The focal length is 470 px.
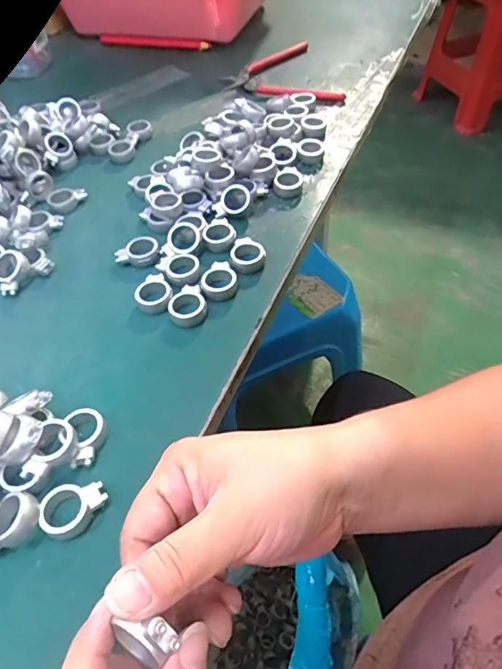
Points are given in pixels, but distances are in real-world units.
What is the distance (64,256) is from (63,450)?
0.183 meters

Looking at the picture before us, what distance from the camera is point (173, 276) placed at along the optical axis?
1.134 ft

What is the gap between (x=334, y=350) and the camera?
710 mm

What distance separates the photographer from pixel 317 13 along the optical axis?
64.1 cm

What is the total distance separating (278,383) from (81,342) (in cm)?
77.8

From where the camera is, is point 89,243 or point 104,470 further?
point 89,243

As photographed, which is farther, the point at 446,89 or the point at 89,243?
the point at 446,89

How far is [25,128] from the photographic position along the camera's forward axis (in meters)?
0.443

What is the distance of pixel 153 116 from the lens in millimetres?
517

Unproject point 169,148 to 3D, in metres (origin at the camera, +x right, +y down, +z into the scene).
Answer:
(-0.081, -0.186, 0.474)

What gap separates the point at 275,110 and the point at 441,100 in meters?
1.514

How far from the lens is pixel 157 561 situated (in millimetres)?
176

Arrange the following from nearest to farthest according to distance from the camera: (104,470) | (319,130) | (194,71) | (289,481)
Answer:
(289,481), (104,470), (319,130), (194,71)

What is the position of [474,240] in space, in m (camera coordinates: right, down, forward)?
(0.663, -0.278, 1.407)

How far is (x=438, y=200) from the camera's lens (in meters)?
1.532

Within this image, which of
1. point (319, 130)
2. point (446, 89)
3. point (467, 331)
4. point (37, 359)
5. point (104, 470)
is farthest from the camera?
point (446, 89)

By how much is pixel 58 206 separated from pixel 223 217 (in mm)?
150

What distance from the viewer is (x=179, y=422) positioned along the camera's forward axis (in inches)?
11.17

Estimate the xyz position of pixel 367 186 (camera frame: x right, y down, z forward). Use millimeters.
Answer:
(379, -484, 1545)

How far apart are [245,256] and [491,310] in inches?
43.18

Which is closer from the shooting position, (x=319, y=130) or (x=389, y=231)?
(x=319, y=130)

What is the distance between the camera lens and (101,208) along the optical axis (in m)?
0.422

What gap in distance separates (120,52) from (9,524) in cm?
62.4
